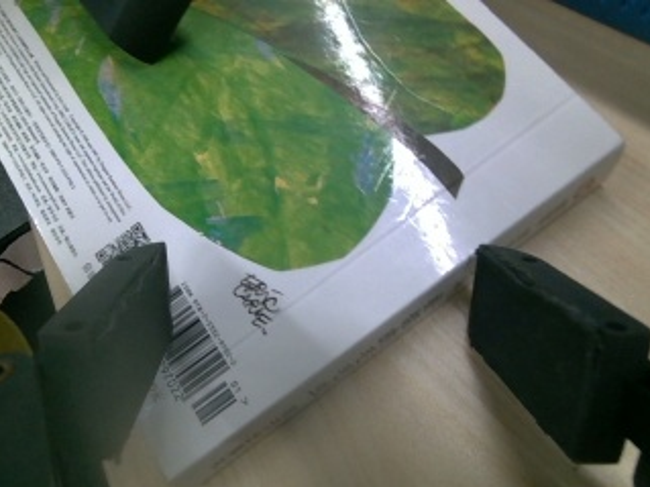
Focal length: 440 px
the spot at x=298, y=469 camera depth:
103 mm
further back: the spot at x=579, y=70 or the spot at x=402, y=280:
The spot at x=579, y=70
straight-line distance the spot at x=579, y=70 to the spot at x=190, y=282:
130 mm
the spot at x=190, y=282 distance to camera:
96 mm
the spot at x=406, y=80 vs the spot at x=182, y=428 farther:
The spot at x=406, y=80
